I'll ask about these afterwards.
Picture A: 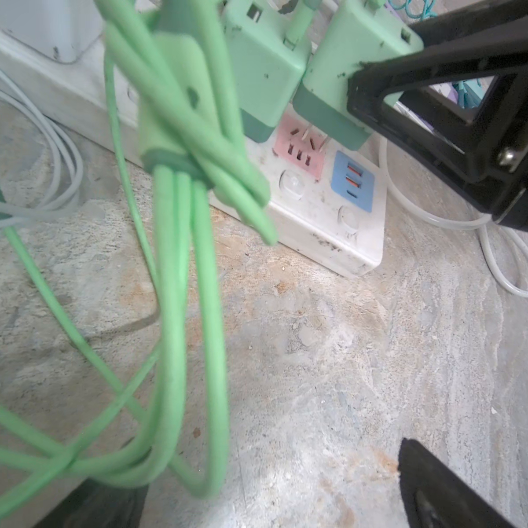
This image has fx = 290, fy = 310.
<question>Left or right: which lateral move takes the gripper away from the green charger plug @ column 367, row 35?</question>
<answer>Left.</answer>
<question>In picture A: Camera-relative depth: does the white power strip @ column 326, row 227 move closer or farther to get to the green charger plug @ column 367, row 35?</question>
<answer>Closer.</answer>
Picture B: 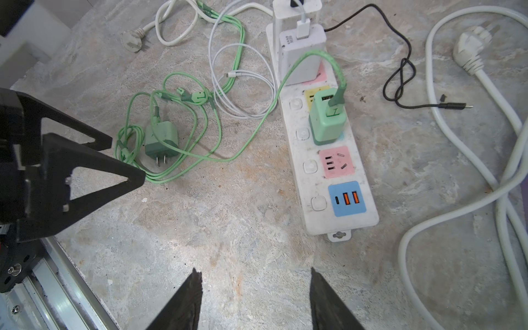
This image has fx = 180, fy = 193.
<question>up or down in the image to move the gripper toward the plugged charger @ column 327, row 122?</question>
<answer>Up.</answer>
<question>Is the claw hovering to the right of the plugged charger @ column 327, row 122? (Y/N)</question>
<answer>N.</answer>
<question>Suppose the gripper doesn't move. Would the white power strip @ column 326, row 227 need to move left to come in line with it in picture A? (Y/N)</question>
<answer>Y.</answer>
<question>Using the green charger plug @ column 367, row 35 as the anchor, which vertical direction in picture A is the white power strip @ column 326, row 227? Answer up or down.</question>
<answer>Down.</answer>
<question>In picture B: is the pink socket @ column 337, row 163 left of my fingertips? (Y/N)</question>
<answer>N.</answer>
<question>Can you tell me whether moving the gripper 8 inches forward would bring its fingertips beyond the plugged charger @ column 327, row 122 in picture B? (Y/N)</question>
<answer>Y.</answer>
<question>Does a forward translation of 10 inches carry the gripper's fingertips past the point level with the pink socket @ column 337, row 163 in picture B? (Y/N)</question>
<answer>Y.</answer>
